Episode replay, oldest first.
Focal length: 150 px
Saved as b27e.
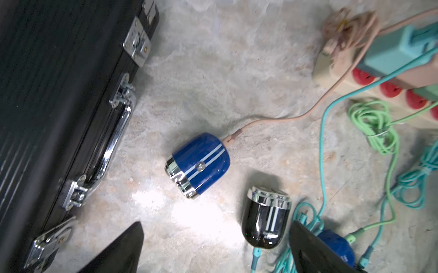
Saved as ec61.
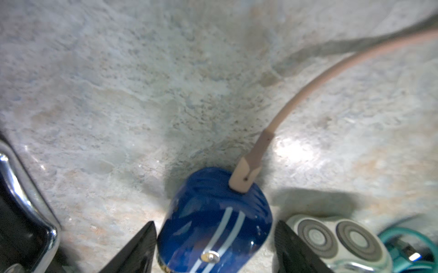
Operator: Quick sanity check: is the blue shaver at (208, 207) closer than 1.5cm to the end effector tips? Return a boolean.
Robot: false
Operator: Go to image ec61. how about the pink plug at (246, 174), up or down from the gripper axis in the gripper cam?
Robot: up
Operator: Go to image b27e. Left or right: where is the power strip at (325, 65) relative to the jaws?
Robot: right
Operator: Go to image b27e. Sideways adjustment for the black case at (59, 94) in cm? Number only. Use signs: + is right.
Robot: -12.8
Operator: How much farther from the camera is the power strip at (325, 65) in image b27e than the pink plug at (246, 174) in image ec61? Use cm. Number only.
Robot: 11.8
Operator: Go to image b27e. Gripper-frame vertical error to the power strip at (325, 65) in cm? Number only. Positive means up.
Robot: 7.9
